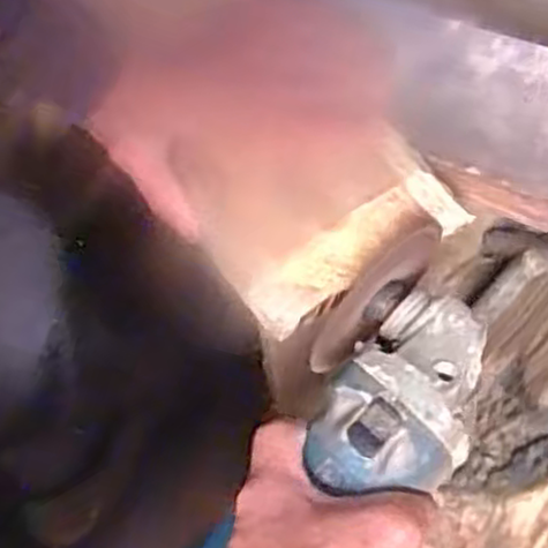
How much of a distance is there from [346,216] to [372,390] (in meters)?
0.101

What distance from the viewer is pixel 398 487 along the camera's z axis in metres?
0.417

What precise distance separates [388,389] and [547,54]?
0.311 metres

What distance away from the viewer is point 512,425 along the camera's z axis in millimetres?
589

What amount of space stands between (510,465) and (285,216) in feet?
0.801

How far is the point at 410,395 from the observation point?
418mm

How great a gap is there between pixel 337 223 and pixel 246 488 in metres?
0.150

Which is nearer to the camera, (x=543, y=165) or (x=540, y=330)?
(x=543, y=165)

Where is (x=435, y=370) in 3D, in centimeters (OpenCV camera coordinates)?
(8.1, 4.8, 42.5)

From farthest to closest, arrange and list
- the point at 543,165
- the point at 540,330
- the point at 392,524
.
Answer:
the point at 540,330 → the point at 543,165 → the point at 392,524

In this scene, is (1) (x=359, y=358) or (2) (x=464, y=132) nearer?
(1) (x=359, y=358)

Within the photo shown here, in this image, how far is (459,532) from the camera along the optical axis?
61.8 cm

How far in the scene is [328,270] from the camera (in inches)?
18.44

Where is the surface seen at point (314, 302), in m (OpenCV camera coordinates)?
(0.022, 0.015, 0.459)

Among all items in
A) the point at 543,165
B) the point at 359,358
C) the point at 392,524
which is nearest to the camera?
the point at 392,524

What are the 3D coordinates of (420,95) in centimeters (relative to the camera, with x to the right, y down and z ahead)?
(10.4, -12.7, 58.1)

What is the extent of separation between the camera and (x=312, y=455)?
16.64 inches

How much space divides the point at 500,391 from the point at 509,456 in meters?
0.055

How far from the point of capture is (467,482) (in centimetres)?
58.1

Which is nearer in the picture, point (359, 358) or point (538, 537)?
point (359, 358)

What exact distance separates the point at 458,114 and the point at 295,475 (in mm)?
287

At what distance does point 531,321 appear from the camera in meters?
0.638

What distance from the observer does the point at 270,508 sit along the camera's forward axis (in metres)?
0.395
